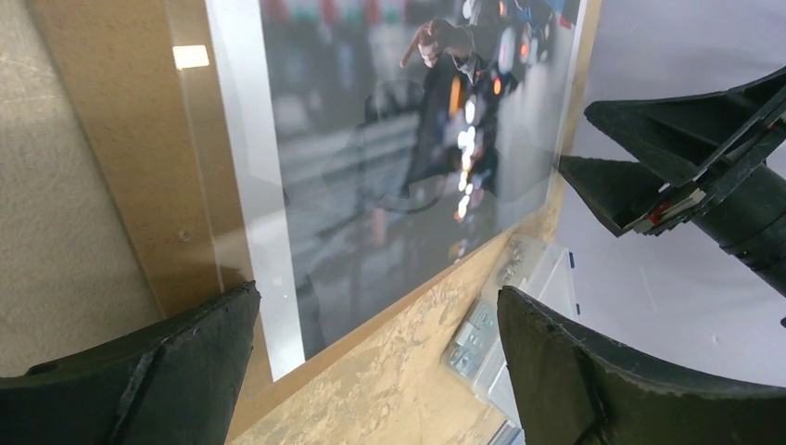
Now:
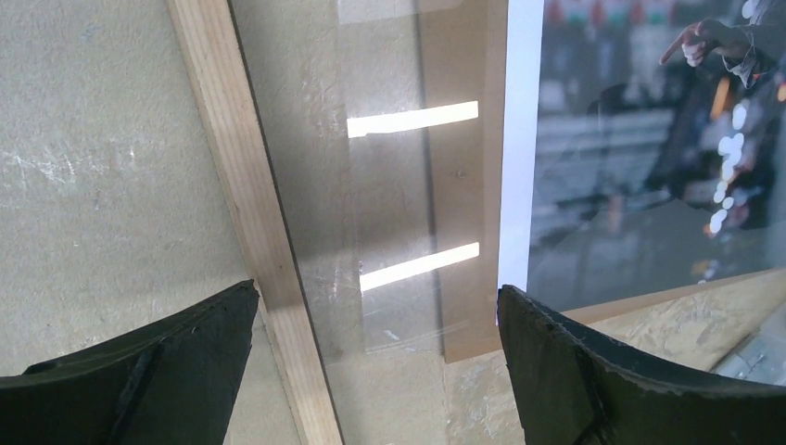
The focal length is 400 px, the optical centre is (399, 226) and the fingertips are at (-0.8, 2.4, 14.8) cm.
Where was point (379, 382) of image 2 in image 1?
out of view
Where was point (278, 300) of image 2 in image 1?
out of view
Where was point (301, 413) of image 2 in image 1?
out of view
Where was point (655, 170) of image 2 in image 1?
[410, 174]
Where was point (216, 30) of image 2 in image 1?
out of view
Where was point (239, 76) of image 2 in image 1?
out of view
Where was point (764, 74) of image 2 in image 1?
[484, 71]
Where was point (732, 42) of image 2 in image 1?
[458, 41]
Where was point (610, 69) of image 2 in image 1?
[353, 77]
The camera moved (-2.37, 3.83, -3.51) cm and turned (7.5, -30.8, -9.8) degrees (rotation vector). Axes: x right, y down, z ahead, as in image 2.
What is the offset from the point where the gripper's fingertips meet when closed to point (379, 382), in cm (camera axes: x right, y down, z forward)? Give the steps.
Match in image 1: out of view, so can't triangulate
Estimated depth: about 20.3 cm
Right of the camera = (x - centre x) * depth / focal length = (379 - 399) * 20.3 / 400 = -1.0 cm
Down from the camera = (y - centre y) * depth / focal length = (382 - 226) * 20.3 / 400 = 7.9 cm
From the fingertips = (right, down, depth) - fingertips = (-1.0, 7.9, 20.3) - (-0.8, 2.4, 14.8) = (-0.2, 5.5, 5.5) cm
Between the fingers? no
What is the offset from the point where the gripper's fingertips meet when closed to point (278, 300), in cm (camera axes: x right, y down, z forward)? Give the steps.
Match in image 1: out of view, so can't triangulate
Estimated depth: about 16.1 cm
Right of the camera = (x - centre x) * depth / focal length = (278 - 399) * 16.1 / 400 = -4.9 cm
Down from the camera = (y - centre y) * depth / focal length = (300 - 226) * 16.1 / 400 = 3.0 cm
From the fingertips = (right, down, depth) - fingertips = (-4.9, 3.0, 16.1) - (-0.8, 2.4, 14.8) = (-4.1, 0.6, 1.3) cm
Between the fingers? maybe
